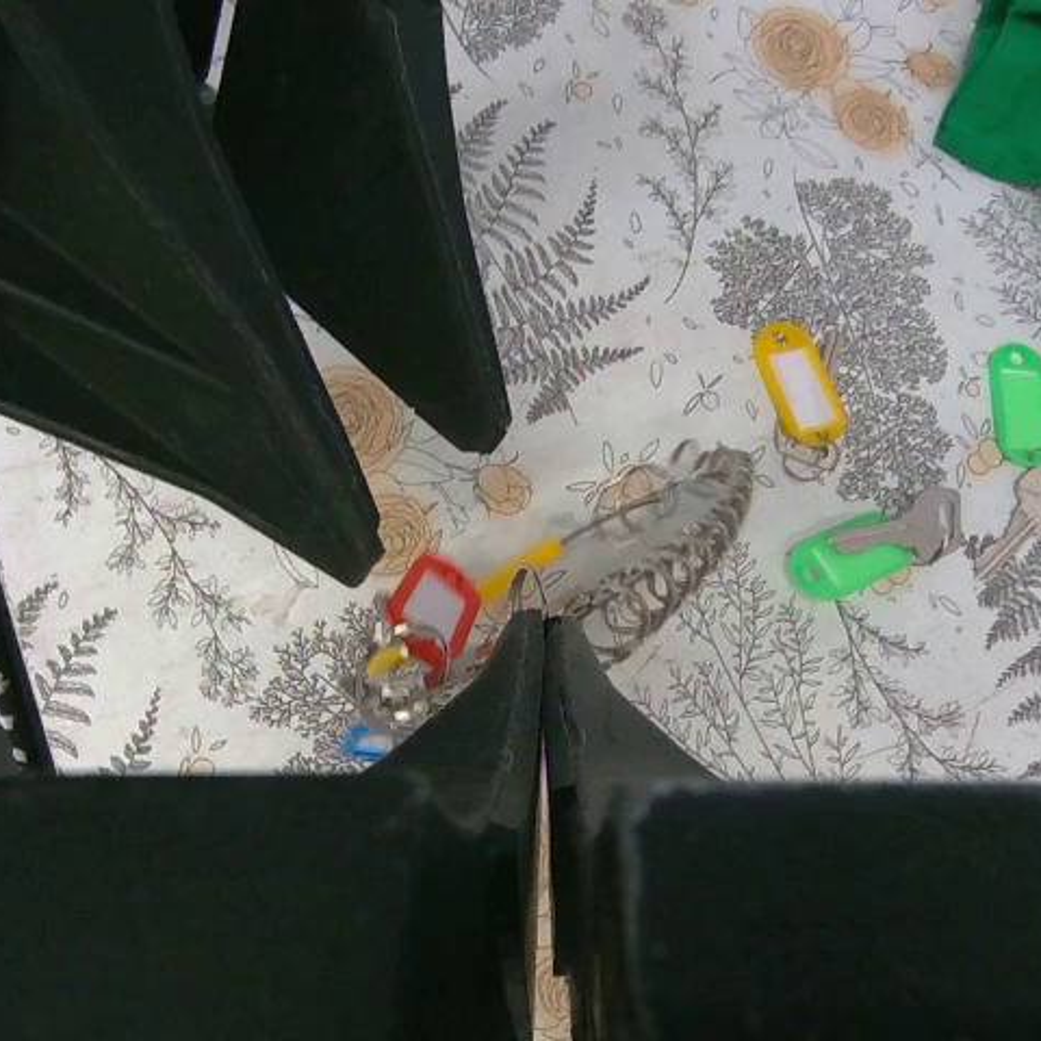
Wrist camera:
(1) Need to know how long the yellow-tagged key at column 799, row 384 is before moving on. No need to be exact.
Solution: 5 cm
